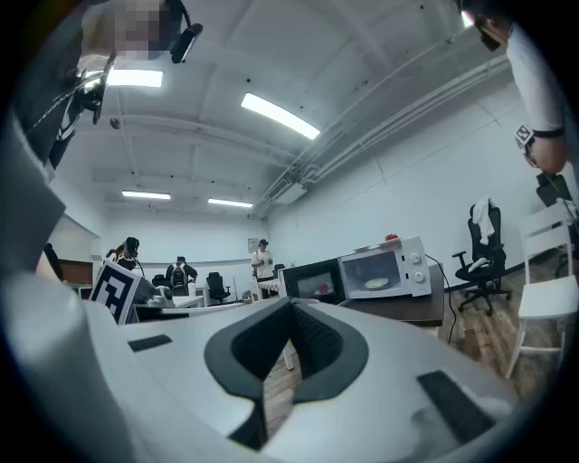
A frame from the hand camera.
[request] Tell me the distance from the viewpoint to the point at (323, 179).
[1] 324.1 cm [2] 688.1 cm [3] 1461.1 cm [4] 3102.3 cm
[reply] [1] 324.1 cm
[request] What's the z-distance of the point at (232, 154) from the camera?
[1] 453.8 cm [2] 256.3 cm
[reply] [2] 256.3 cm
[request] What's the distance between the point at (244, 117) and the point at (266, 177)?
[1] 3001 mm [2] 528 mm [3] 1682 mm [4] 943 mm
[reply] [3] 1682 mm
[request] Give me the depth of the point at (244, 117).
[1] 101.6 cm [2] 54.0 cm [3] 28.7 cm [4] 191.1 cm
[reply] [4] 191.1 cm
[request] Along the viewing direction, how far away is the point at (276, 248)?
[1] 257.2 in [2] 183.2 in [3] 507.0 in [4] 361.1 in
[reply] [2] 183.2 in
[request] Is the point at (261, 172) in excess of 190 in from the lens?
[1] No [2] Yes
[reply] [1] No
